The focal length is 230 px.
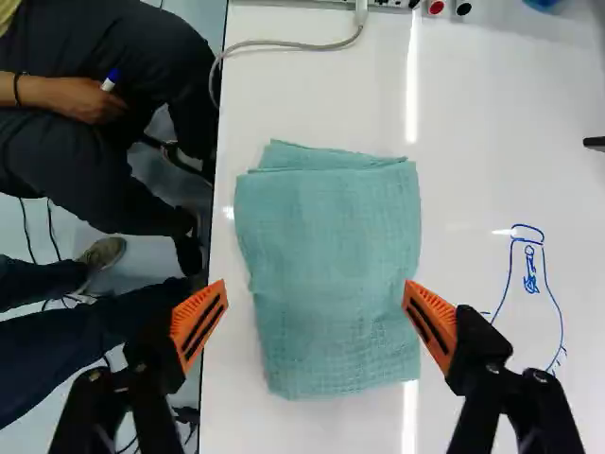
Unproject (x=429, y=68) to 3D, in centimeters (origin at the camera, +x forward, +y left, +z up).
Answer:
(26.6, -14.0, 19.8)

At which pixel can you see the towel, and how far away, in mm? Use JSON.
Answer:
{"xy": [332, 274], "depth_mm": 223}

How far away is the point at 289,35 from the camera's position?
0.850ft

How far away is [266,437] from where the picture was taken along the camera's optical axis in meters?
0.216

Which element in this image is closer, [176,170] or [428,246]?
[428,246]

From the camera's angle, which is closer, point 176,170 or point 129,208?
point 129,208

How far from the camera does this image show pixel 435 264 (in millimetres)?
247

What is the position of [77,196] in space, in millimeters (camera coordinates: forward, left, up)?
(434, 460, 77)

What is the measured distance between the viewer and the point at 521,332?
243 millimetres

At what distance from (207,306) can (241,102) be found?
0.220 metres

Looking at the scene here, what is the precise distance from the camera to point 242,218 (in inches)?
8.84

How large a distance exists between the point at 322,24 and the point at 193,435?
4.483 ft

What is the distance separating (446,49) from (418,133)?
0.117 metres

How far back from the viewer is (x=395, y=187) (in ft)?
0.768

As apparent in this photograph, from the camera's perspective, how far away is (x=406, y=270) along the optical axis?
0.232 metres

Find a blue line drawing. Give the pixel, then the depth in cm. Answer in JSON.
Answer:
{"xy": [530, 274], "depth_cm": 25.1}

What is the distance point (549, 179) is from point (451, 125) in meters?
0.135

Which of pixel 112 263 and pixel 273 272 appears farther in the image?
pixel 112 263

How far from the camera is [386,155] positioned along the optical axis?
0.831 ft
